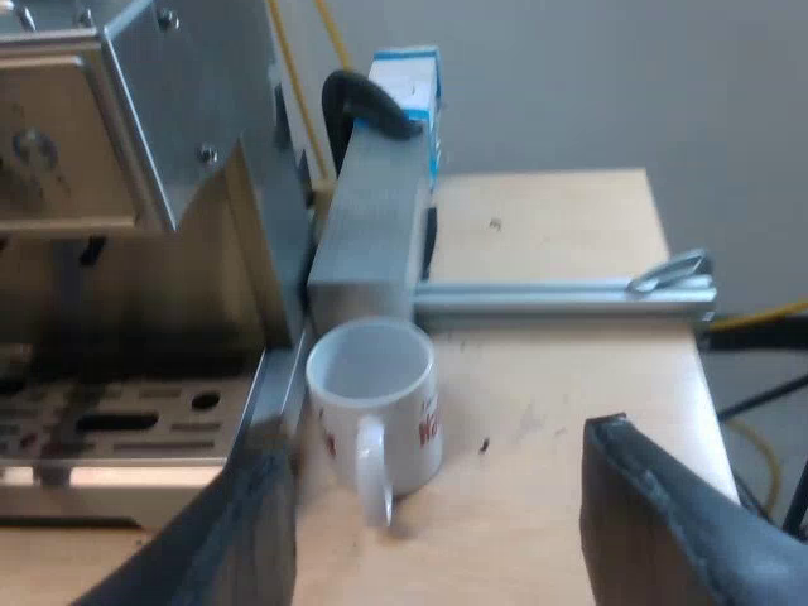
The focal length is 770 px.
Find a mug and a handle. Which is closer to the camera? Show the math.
Mug: at (371, 379), depth ≈ 53.8 cm
Handle: at (374, 489), depth ≈ 44.5 cm
Compare the depths: 44.5 < 53.8
Answer: handle
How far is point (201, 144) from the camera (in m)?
0.42
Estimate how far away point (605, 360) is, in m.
0.60
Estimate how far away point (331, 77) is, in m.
0.79
